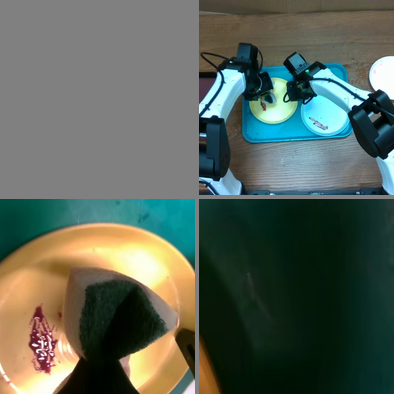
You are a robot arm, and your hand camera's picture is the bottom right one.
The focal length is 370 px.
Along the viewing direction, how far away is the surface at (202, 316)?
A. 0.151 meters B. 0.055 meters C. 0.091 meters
C
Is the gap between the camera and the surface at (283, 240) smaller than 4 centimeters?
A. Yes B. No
B
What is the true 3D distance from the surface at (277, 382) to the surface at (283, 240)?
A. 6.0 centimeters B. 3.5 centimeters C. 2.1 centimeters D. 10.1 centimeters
B
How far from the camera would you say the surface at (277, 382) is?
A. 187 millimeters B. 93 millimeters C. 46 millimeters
B
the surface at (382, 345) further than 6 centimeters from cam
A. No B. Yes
B
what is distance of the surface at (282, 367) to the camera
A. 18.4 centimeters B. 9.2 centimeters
B
